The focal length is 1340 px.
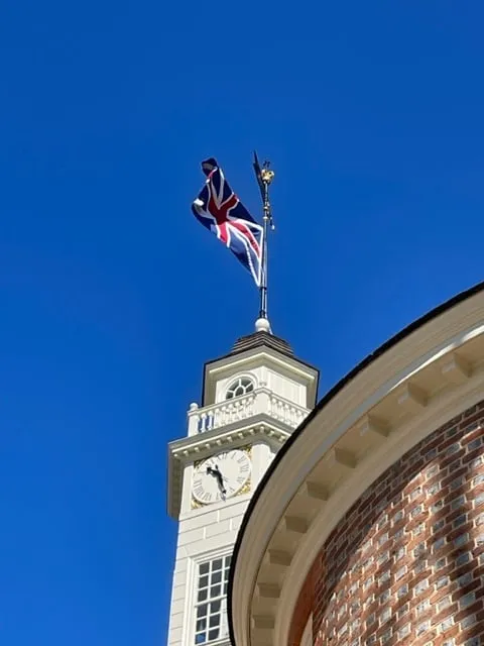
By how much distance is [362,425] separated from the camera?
13.6 metres

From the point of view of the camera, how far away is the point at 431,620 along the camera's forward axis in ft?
38.1

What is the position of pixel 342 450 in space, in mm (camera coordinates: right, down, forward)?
(1035, 1316, 13805)

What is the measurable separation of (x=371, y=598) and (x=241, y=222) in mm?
31856

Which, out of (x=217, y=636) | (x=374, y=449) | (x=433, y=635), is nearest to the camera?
(x=433, y=635)

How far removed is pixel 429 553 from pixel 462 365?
1904 millimetres

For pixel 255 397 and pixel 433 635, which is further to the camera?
pixel 255 397

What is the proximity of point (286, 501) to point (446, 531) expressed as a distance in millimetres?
2617

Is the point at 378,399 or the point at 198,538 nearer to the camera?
the point at 378,399

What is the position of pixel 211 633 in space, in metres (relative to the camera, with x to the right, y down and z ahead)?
(-0.72, 7.26, 31.31)

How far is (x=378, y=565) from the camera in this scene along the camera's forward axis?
41.5 ft

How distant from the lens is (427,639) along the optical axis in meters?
11.6

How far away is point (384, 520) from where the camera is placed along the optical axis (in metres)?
12.9

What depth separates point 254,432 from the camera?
35750 millimetres

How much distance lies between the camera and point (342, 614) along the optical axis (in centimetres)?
1292

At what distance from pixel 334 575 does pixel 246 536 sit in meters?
1.74

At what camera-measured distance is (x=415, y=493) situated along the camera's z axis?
41.7ft

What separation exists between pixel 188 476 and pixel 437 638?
81.3 feet

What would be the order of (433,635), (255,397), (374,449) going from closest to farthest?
(433,635) < (374,449) < (255,397)

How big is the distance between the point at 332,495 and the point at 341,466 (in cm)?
35

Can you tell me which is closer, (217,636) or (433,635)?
(433,635)

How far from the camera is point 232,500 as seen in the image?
34406 millimetres

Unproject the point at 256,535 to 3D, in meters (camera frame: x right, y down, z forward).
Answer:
(0.16, 2.34, 14.77)
